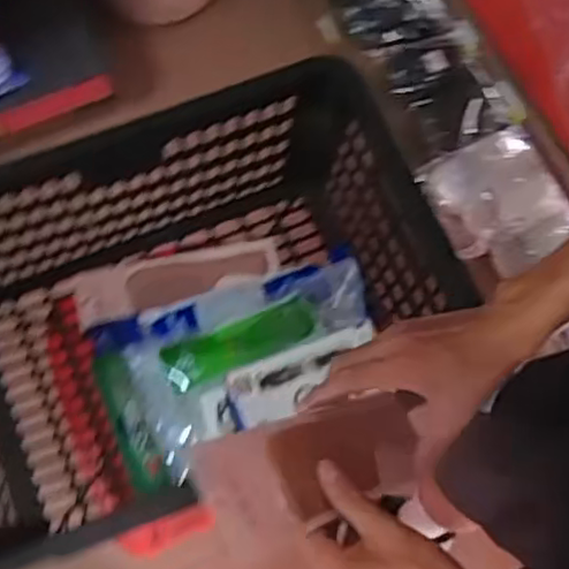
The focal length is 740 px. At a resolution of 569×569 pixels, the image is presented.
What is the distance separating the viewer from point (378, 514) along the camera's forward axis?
1.447 feet

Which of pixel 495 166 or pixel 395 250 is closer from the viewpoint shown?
pixel 395 250

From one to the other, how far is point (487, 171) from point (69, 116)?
0.76 m

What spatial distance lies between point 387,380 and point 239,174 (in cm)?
43.8

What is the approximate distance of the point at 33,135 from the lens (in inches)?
53.95

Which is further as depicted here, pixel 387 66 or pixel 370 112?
pixel 387 66

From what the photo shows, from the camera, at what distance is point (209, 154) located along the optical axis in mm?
799

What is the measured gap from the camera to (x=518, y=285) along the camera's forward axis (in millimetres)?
520

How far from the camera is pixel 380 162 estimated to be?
0.75 metres

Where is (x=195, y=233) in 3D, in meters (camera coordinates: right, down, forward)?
(-0.114, -0.065, 0.940)

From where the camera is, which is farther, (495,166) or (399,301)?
(495,166)

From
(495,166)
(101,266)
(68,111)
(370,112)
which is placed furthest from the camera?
(68,111)

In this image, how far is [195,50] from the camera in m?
1.50

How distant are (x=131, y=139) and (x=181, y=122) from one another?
5.1 centimetres

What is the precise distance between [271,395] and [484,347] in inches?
10.46

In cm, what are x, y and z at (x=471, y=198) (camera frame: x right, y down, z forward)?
(30.1, -13.8, 122.0)

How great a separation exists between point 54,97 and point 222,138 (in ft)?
2.31

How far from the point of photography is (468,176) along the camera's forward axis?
1.24 meters

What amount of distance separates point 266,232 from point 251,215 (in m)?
0.03

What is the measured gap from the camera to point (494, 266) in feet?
4.08

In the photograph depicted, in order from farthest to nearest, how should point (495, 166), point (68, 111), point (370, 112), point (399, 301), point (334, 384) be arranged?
point (68, 111)
point (495, 166)
point (399, 301)
point (370, 112)
point (334, 384)

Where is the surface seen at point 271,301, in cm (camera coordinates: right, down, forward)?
(-1.5, 1.9, 83.8)

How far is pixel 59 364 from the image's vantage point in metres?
0.88
